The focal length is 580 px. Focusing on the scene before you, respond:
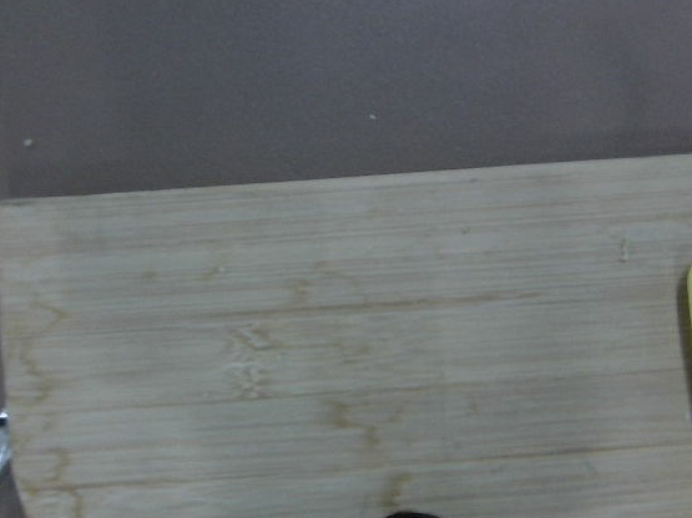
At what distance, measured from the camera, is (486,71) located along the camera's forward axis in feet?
0.614

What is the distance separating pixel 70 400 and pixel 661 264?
0.194m

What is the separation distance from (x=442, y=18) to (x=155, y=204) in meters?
0.111

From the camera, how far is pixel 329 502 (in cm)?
18.6

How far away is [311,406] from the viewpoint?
185mm

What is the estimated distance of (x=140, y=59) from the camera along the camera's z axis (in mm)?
188

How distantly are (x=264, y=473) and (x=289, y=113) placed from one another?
0.117 metres

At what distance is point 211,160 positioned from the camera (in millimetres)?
191

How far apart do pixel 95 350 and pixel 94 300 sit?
0.016m

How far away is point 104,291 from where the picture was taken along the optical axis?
18.5cm

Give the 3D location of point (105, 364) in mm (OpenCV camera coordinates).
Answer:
(-76, 33, 186)

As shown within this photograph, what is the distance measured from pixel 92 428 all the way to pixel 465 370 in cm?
12.0

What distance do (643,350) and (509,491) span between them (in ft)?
0.206

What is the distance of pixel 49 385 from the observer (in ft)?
0.610

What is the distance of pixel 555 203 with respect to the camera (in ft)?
0.602

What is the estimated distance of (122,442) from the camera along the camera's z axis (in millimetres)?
186

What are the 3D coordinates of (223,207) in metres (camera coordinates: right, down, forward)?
(-0.039, -0.017, 0.185)

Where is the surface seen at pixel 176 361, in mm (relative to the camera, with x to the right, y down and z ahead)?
(-54, 33, 185)
